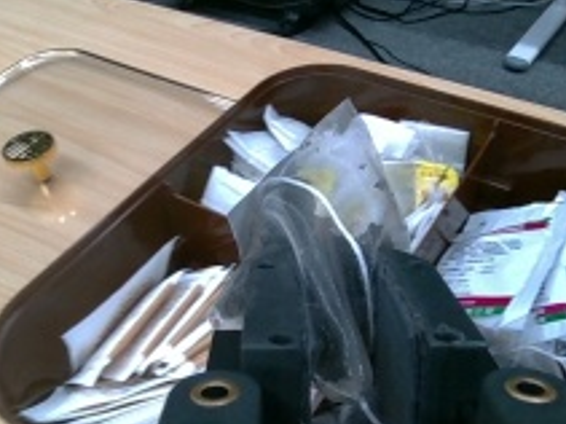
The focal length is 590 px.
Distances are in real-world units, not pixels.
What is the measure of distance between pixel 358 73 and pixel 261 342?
29.0 centimetres

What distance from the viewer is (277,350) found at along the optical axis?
0.074 m

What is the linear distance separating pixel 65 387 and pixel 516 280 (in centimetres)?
19.6

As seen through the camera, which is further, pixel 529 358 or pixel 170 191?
pixel 170 191

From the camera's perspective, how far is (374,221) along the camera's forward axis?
0.123m

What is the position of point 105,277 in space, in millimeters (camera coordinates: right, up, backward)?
(-80, -30, -263)

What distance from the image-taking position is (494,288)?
0.817 feet

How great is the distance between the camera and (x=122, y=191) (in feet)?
1.227

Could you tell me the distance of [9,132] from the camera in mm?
429

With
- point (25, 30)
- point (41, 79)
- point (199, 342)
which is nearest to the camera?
point (199, 342)

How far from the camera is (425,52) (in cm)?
169.6

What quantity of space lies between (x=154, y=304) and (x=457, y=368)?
0.201 m

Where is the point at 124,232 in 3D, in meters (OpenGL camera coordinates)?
(-0.073, -0.010, -0.271)

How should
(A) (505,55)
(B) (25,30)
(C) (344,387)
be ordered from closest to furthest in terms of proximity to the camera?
(C) (344,387), (B) (25,30), (A) (505,55)

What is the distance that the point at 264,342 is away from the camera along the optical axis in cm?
7.5

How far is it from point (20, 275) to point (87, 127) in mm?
138

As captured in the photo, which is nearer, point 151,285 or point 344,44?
point 151,285

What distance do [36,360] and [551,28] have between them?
5.860 ft

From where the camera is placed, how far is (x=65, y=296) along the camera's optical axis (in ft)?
0.812

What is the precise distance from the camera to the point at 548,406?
6.5 cm

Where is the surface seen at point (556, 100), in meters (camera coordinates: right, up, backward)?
(0.693, 0.280, -1.491)

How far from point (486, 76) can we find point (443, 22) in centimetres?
30.5
